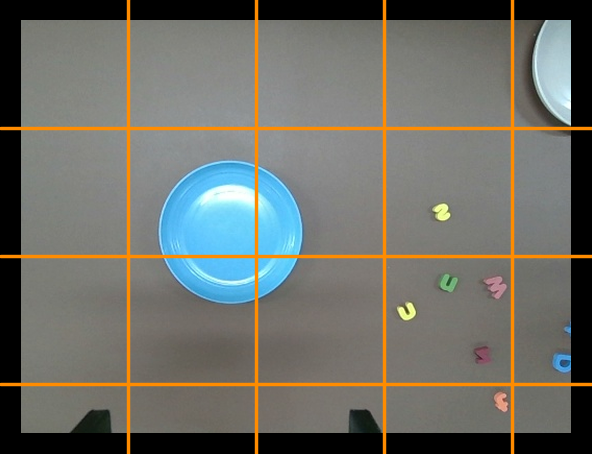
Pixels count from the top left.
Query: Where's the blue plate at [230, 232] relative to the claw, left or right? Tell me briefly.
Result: With the gripper as reference, the blue plate at [230, 232] sits to the left.
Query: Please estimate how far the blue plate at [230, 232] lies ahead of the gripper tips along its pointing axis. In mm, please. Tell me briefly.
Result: The axial distance from the jaws to the blue plate at [230, 232] is 420 millimetres.
